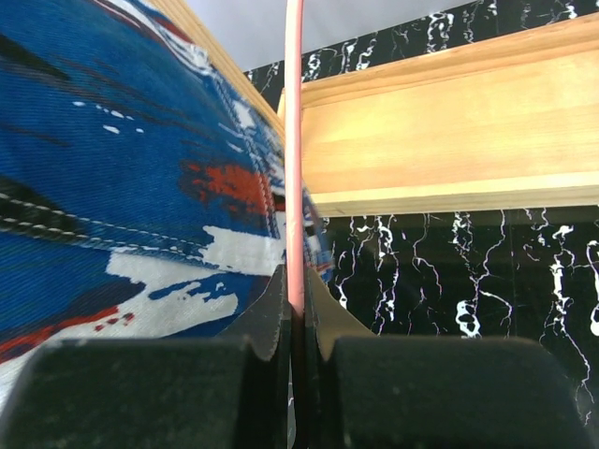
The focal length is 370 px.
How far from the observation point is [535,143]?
466 millimetres

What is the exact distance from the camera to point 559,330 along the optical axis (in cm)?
38.7

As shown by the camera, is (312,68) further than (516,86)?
Yes

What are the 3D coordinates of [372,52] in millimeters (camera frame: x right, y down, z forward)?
(125, -320, 664)

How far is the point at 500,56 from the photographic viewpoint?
510 mm

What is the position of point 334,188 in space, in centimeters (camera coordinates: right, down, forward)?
(5.0, -6.3, 58.3)

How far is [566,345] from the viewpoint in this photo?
37.8cm

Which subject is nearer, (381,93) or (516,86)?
(516,86)

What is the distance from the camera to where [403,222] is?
1.687ft

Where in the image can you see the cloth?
[123,187]

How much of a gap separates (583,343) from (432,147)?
0.30 meters

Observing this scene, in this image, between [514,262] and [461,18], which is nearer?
[514,262]

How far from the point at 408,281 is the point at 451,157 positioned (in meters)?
0.18

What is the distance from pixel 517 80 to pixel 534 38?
0.05 metres

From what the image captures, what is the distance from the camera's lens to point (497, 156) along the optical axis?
0.48 m

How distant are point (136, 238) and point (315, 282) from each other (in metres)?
0.07

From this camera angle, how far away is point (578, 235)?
0.41 meters

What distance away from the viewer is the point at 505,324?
41.2cm
